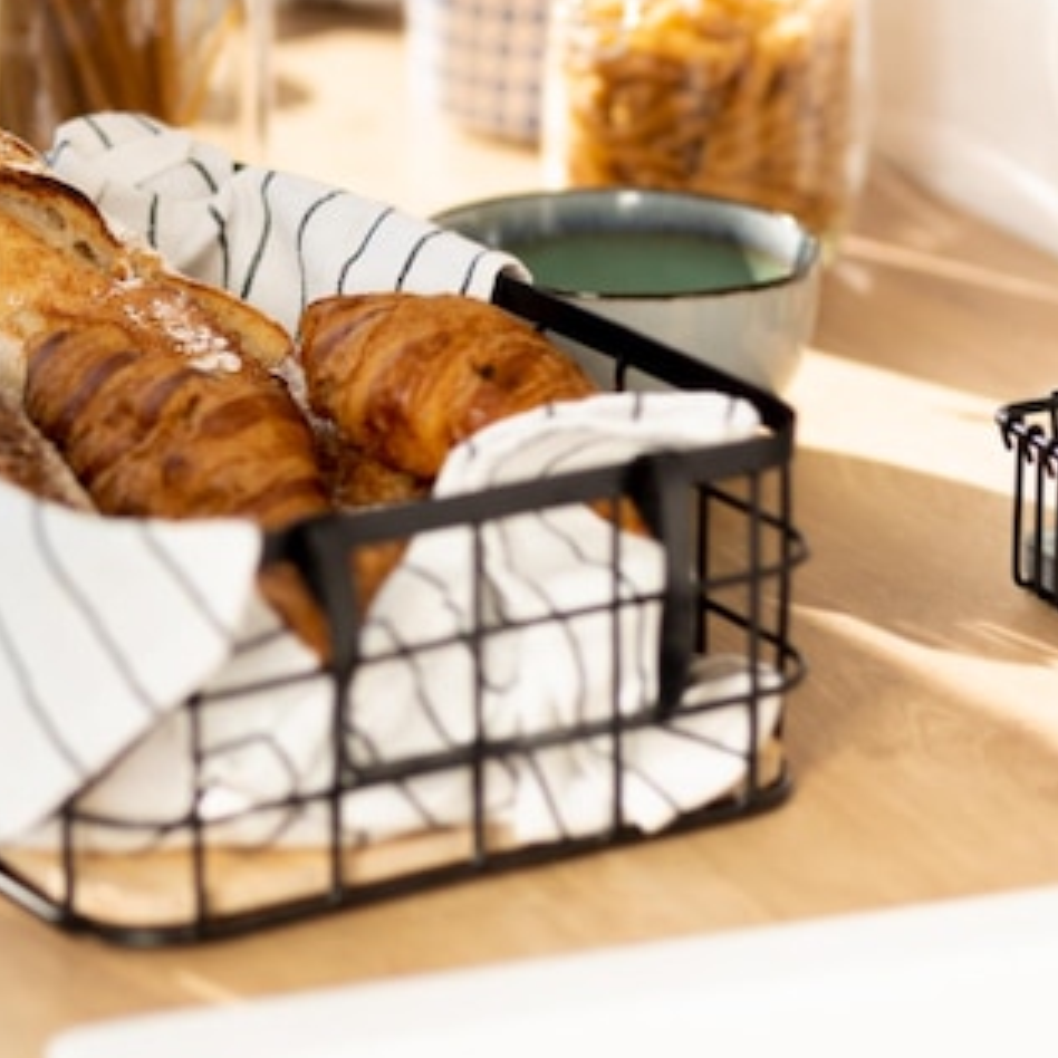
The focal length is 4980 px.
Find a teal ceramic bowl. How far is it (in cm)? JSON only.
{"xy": [667, 269], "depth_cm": 175.2}
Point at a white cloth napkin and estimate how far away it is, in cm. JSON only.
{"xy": [189, 597], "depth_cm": 132.7}
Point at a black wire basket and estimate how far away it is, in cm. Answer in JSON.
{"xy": [215, 838], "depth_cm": 138.0}
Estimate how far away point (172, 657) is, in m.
1.330
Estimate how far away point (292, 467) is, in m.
1.432
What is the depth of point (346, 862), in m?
1.385
